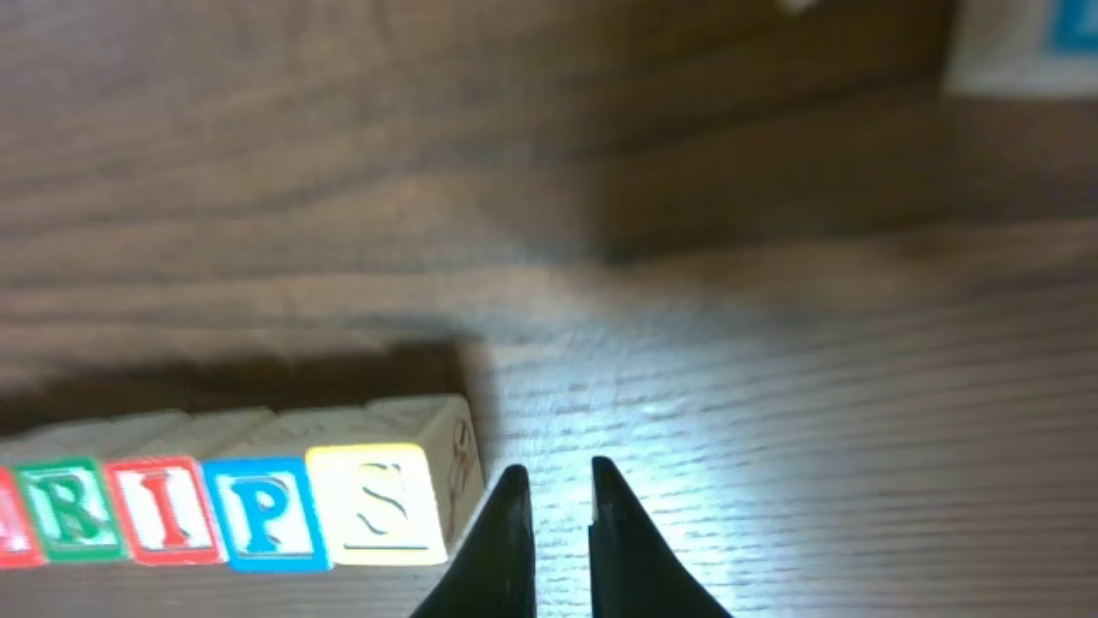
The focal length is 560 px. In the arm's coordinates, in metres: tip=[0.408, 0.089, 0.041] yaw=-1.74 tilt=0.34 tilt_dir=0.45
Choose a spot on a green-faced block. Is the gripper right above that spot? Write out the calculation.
Green-faced block: at (62, 486)
Where the gripper would land: (584, 412)
Error right in the picture ≈ -0.134 m
Error up in the picture ≈ -0.021 m
Picture right, in the arm's axes = (cos(yaw), sin(yaw)) = (cos(-1.74), sin(-1.74)) = (-0.168, -0.986)
Picture up, in the arm's axes = (-sin(yaw), cos(yaw)) = (0.986, -0.168)
Move = error right × picture right + error up × picture up = -0.134 × (-0.168, -0.986) + (-0.021) × (0.986, -0.168) = (0.002, 0.136) m
Goal = tip + move = (0.408, 0.089) + (0.002, 0.136) = (0.410, 0.225) m
Length of the move = √(0.002² + 0.136²) = 0.136 m
Lined up (within 0.02 m)? 0.136 ≥ 0.02, so no
